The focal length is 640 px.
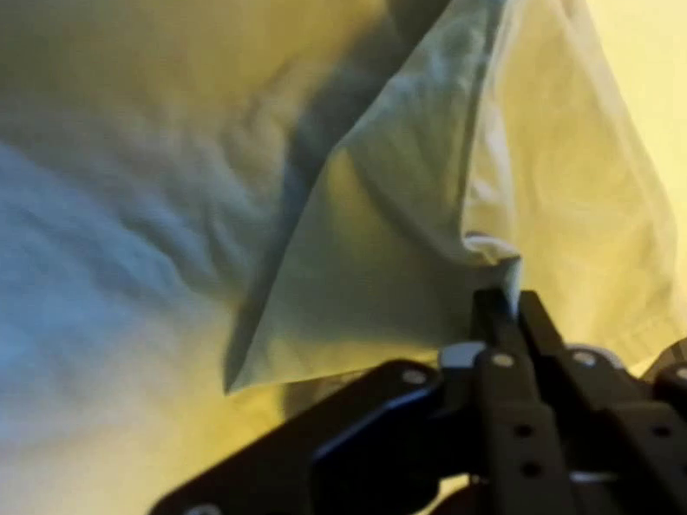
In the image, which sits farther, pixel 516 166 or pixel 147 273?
pixel 516 166

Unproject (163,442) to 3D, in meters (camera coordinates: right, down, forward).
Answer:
(-0.050, 0.052, 0.182)

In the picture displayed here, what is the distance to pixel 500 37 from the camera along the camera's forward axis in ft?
0.540

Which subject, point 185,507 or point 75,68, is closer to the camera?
point 185,507

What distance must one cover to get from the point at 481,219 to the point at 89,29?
107 millimetres

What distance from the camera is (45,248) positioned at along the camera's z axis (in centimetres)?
16.1

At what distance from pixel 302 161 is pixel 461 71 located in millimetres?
52

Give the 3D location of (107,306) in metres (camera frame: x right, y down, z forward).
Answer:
(-0.061, 0.013, 0.170)

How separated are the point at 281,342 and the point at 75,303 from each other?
54 mm

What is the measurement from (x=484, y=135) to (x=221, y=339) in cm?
9.3

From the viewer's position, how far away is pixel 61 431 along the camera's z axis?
0.167 meters

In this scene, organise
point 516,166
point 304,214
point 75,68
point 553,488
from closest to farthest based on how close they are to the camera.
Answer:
point 553,488
point 75,68
point 304,214
point 516,166

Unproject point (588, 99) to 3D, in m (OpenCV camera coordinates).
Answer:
(0.082, -0.053, 0.209)

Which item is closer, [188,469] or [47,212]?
[47,212]

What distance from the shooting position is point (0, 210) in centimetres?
15.6

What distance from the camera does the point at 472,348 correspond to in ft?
0.461

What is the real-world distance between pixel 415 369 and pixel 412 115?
0.074m

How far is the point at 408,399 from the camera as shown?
0.112 meters

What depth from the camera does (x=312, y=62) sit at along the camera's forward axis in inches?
7.07

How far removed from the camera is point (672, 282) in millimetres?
240

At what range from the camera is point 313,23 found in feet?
0.585

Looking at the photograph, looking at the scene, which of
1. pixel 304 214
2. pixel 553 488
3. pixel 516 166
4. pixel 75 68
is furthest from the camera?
pixel 516 166

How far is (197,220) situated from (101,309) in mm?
34
